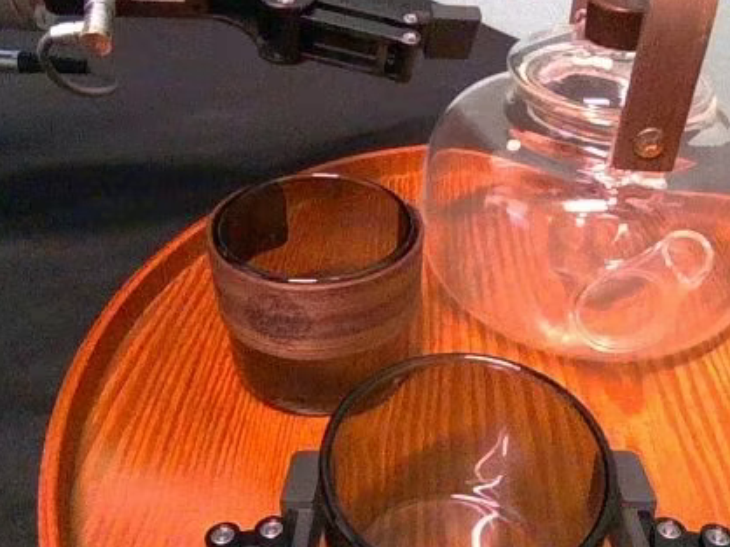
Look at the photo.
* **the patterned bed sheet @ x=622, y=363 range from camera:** Not in view
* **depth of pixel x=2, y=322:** 11.4 in
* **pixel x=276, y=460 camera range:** 8.8 in
